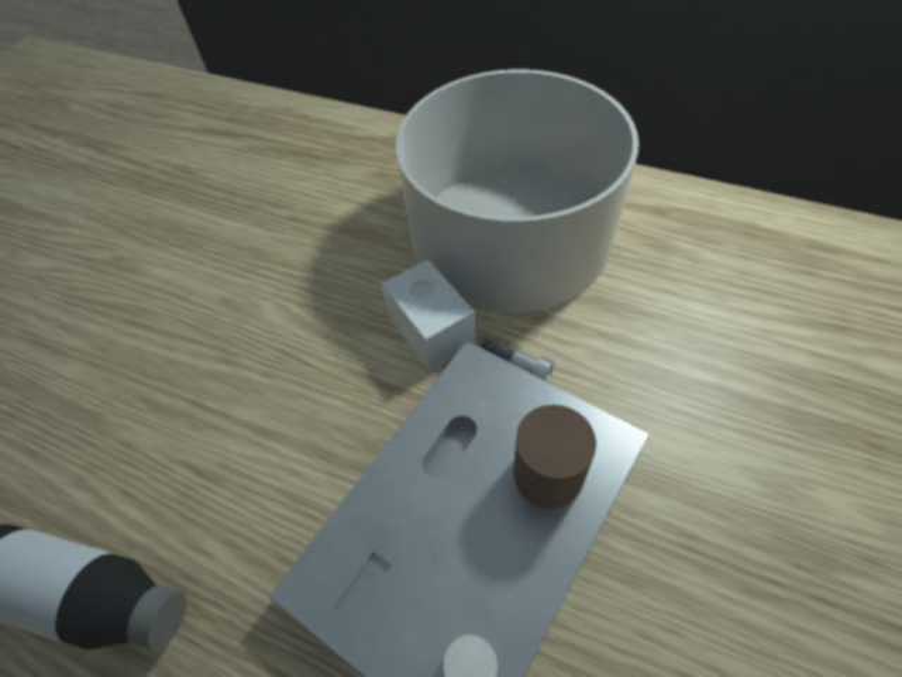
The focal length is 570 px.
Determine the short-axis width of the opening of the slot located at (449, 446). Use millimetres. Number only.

20

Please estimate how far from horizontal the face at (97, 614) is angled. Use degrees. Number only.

31

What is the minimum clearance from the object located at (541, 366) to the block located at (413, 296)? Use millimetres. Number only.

6

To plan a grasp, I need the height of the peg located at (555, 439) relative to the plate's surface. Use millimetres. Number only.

48

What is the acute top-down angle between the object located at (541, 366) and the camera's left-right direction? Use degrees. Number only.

31

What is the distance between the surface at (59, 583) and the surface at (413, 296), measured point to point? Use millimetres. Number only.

264

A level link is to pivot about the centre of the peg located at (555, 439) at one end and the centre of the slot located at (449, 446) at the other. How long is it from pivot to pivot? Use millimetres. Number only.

63

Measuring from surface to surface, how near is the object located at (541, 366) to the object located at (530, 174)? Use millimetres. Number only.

31

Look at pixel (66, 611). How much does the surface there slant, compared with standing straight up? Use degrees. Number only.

66

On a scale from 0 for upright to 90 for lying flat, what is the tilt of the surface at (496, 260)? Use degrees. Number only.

1

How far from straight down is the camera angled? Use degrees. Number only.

35

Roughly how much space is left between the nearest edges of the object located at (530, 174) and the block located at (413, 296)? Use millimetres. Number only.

6

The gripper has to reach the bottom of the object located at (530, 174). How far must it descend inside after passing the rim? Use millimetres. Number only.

96

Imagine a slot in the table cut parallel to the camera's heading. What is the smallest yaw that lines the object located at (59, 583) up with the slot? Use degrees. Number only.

71

